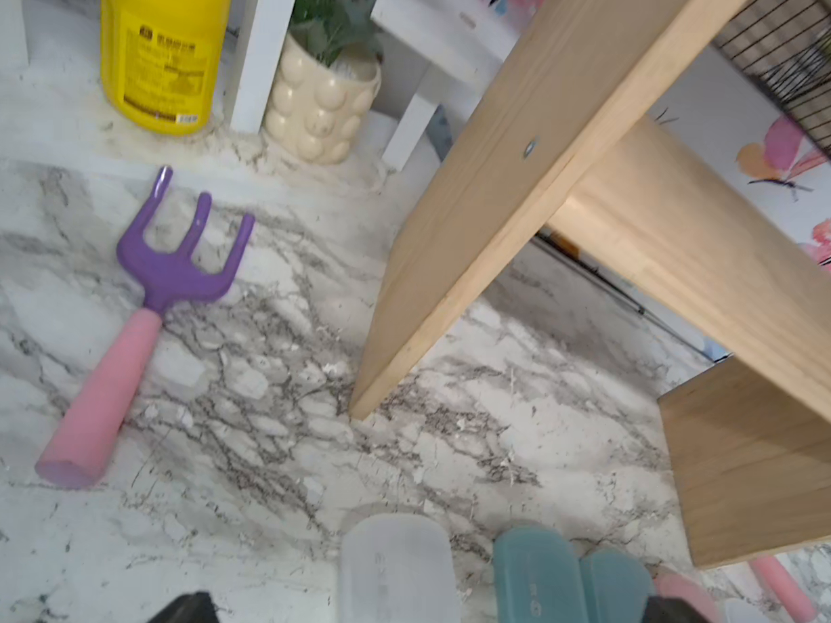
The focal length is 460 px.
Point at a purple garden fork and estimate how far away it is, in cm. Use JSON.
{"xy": [76, 458], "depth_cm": 21.7}
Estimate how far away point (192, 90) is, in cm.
32.7
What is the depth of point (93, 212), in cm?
30.3
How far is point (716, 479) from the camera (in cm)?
45.7
